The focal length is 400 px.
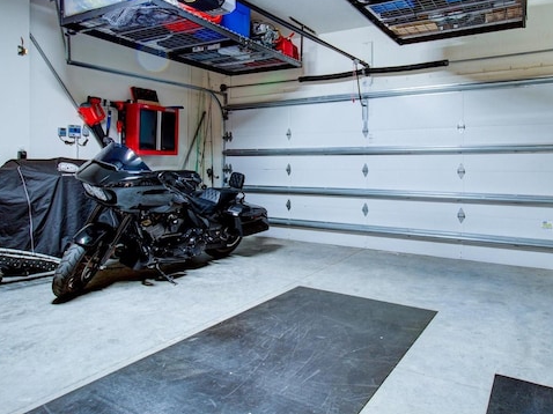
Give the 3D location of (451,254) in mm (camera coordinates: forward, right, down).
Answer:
(4709, 2148, 585)

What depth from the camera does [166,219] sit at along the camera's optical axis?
159 inches

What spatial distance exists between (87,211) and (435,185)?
4.07 m

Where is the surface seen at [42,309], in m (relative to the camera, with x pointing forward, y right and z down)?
(3.21, -1.74, 0.76)

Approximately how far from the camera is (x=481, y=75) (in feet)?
14.3

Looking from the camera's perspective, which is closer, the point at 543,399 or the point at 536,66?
the point at 543,399

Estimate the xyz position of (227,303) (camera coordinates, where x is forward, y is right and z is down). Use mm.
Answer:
(3266, -380, 763)

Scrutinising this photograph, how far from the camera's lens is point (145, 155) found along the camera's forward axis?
19.0 ft

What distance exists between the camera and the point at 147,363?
232cm

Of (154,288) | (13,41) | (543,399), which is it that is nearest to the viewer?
(543,399)

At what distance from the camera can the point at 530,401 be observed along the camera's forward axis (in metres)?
1.81

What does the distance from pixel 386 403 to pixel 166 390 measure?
3.49 ft

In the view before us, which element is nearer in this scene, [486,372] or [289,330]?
[486,372]

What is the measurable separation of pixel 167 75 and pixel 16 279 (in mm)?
3422

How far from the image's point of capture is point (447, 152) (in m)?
4.63

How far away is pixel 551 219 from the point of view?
13.3 ft

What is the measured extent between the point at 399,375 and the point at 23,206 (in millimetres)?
3829

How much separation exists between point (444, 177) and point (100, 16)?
4.02m

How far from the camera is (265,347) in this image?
8.14 feet

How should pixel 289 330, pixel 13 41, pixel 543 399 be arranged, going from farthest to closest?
pixel 13 41
pixel 289 330
pixel 543 399

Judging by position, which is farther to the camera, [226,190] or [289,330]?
[226,190]

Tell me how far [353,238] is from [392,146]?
1.39 m

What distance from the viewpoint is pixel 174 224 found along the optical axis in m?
4.12
